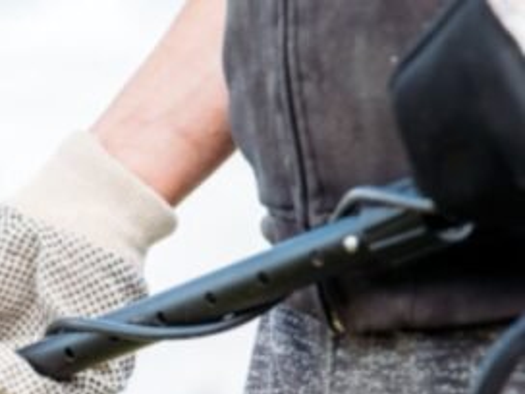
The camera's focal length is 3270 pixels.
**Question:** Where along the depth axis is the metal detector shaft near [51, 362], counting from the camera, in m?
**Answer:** 1.896

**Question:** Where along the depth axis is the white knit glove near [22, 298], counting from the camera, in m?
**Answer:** 1.952

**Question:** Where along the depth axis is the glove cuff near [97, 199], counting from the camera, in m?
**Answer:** 1.948

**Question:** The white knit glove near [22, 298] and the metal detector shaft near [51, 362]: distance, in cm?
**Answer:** 7.0

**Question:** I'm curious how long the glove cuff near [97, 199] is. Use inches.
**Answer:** 3.4

